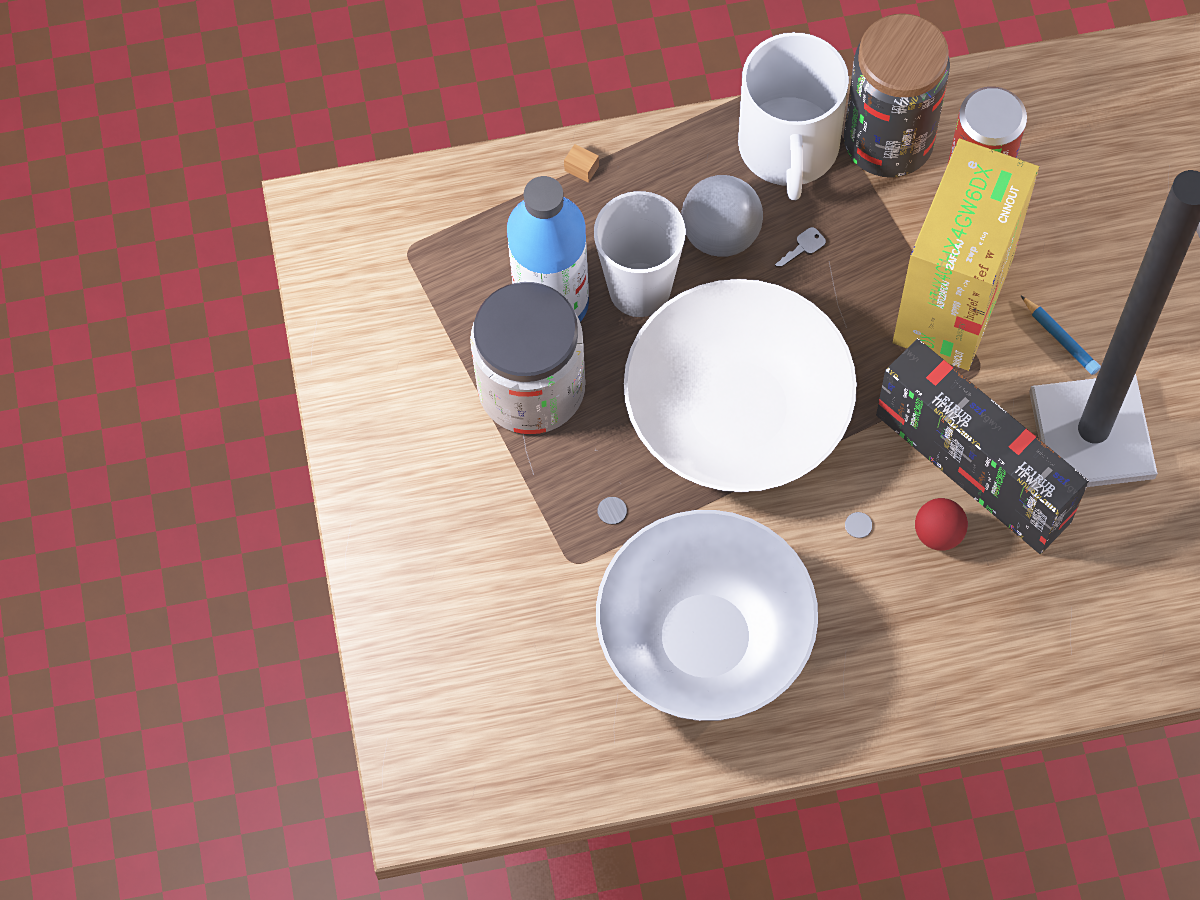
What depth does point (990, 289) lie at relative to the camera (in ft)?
6.438

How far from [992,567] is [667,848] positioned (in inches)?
31.25

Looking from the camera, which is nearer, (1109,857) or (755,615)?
(755,615)

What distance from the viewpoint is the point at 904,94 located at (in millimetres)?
2044

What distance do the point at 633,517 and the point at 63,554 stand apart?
1013 mm

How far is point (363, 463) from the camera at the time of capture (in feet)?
6.826

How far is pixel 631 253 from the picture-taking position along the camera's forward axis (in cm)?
212.5

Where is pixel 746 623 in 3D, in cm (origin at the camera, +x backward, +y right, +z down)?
(-201.9, 11.4, 13.5)

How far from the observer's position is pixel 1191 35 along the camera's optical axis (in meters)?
2.218

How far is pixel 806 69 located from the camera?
2150 mm

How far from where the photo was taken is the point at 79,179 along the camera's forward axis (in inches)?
119.58

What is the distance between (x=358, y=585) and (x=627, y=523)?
0.218 meters

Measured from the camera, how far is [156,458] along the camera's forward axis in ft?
9.517

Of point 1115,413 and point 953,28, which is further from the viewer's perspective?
point 953,28

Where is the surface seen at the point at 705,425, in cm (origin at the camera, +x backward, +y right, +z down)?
(-208.3, 8.5, -2.0)

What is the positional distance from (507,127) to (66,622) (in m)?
0.772
